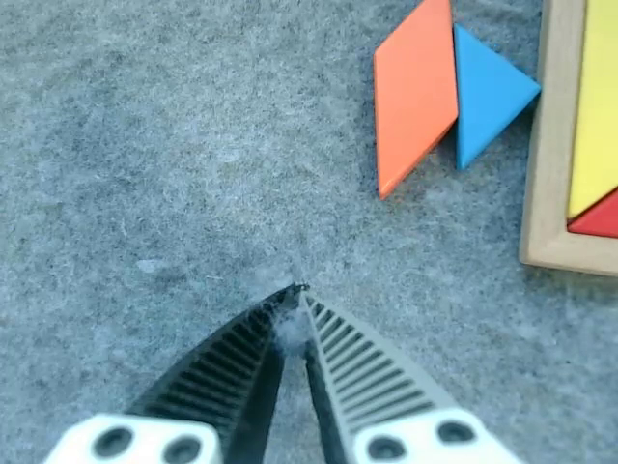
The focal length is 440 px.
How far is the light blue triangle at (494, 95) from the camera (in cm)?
12.6
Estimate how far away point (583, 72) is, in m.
0.127
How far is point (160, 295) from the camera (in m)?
0.149
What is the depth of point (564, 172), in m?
0.125
